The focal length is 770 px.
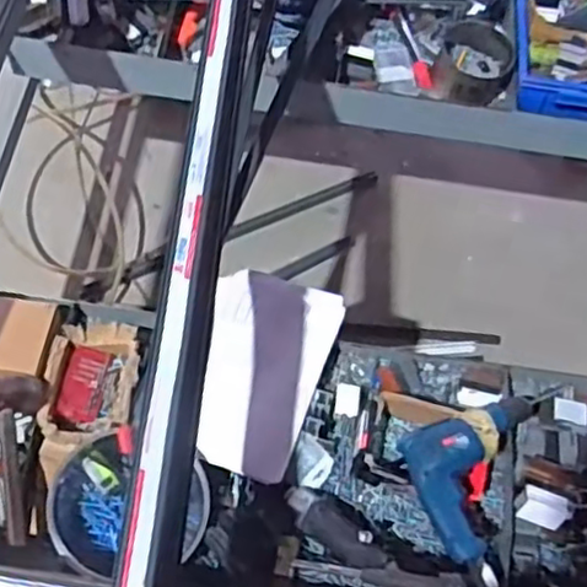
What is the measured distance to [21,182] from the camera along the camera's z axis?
2.04 metres

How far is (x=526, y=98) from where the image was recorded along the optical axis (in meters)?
1.62

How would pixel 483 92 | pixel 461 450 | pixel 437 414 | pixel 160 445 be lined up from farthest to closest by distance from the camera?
pixel 483 92, pixel 437 414, pixel 461 450, pixel 160 445

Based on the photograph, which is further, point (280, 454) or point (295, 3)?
point (295, 3)

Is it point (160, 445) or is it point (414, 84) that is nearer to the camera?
point (160, 445)

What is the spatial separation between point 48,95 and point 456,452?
1722 millimetres

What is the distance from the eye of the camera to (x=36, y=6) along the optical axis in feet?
5.13

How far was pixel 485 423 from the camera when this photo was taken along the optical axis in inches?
42.38

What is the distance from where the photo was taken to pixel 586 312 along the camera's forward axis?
2274 millimetres

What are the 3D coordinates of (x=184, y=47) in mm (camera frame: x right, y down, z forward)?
(-227, -510, 1620)

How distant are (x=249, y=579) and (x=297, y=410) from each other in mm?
249

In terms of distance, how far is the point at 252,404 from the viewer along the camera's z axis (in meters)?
1.15

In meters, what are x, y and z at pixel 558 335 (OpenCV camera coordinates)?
(0.785, 0.129, 2.340)

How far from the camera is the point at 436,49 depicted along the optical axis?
1676mm

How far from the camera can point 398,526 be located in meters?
1.14

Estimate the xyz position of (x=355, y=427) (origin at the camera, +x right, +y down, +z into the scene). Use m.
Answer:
(0.093, 0.205, 1.171)

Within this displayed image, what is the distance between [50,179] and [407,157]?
1.00 m

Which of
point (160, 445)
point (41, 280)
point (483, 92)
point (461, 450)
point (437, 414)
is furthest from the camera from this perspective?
point (41, 280)

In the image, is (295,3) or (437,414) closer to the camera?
(437,414)

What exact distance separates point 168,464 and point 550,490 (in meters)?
0.70

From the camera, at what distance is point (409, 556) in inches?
44.42

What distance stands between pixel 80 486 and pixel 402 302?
47.27 inches

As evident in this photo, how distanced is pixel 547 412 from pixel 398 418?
0.844 ft
